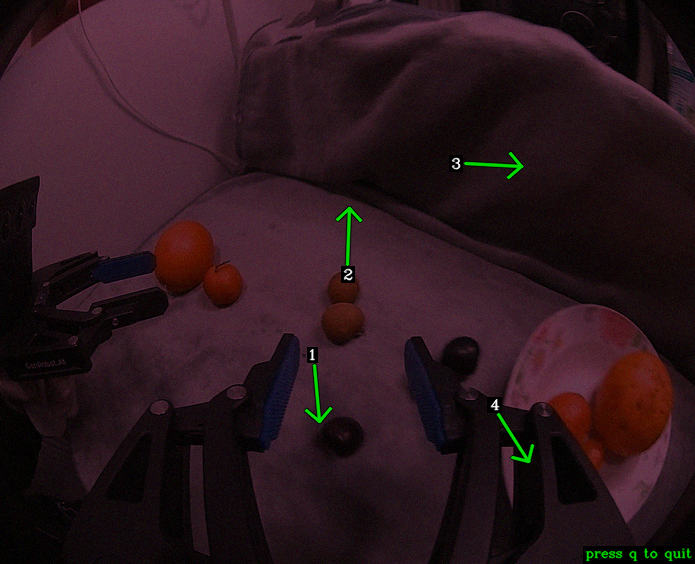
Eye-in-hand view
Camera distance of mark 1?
approximately 149 millimetres

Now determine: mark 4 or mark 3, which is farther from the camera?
mark 3

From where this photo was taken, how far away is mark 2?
approximately 287 millimetres

